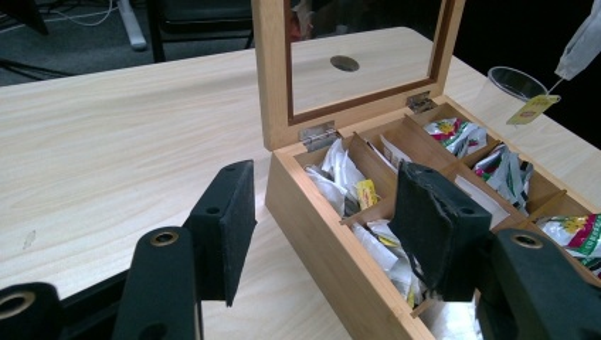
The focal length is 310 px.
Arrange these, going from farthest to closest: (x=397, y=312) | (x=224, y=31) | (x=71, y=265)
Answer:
1. (x=224, y=31)
2. (x=71, y=265)
3. (x=397, y=312)

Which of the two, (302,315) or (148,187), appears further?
(148,187)

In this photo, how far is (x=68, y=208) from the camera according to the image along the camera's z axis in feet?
0.862

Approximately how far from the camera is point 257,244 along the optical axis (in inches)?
10.68

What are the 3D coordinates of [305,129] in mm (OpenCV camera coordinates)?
(5, -33, 257)

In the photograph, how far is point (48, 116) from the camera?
32.7 cm

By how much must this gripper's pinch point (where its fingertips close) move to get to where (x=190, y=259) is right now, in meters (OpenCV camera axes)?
(-0.032, 0.012, -0.051)

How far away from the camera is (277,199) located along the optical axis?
0.270 m

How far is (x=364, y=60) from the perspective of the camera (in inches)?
10.72

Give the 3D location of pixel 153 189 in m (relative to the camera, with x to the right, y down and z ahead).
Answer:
(-0.138, 0.019, 0.290)

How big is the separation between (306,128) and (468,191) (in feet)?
0.488

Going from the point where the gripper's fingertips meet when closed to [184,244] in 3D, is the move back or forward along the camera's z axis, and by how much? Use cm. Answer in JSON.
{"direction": "back", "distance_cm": 4.6}

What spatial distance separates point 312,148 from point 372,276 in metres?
0.114

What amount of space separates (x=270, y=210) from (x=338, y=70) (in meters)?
0.141

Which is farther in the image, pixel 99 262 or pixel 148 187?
pixel 148 187

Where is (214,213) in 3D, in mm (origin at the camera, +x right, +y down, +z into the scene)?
(-21, 11, 76)

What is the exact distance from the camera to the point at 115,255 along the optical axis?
0.244 m

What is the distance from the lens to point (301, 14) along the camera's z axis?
21.1cm

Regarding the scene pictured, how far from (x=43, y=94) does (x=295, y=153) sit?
1.035ft

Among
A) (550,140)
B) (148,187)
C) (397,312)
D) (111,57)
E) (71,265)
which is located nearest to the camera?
(397,312)

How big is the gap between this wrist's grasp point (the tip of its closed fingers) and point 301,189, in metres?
0.113

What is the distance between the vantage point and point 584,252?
23.5 cm

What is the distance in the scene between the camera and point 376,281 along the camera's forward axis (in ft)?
0.615

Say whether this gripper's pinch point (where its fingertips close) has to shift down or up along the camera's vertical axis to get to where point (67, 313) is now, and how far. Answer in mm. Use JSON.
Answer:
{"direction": "down", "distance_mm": 21}

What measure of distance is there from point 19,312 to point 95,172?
283 mm

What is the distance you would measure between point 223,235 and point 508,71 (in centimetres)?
42.8

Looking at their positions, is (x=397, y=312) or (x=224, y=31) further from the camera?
(x=224, y=31)
